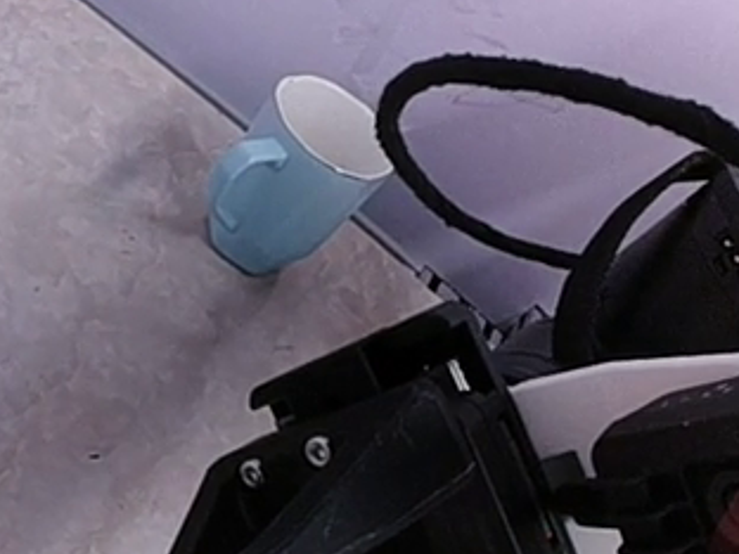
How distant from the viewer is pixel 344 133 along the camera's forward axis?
1.663 ft

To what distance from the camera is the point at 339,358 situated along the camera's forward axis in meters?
0.189

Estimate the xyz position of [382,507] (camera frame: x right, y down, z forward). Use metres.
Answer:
(0.003, 0.042, 0.150)

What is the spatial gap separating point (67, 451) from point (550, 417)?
27.3 cm

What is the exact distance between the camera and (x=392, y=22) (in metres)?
0.632

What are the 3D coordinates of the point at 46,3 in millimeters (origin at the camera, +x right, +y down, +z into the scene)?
(-237, -211, 577)

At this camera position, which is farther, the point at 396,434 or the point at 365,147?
the point at 365,147

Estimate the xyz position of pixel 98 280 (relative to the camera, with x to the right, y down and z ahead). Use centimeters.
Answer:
(-15.1, 0.1, 45.2)

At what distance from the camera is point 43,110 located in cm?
50.8

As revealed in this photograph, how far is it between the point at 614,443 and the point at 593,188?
52.8 centimetres

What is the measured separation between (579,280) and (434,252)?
470 mm

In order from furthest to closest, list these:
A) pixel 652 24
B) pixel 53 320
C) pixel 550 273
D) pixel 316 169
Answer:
pixel 550 273
pixel 652 24
pixel 316 169
pixel 53 320

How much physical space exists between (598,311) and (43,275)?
12.40 inches

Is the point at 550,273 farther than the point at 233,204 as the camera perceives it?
Yes

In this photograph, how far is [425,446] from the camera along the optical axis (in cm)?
15.9

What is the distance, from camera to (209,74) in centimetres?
70.3

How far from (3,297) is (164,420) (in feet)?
0.353

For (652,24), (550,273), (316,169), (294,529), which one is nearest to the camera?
(294,529)

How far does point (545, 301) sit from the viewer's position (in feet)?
2.303

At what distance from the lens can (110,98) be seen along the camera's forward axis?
0.552 meters

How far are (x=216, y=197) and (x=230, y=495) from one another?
0.311m

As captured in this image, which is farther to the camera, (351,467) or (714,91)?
(714,91)

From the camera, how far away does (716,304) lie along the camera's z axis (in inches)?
8.35
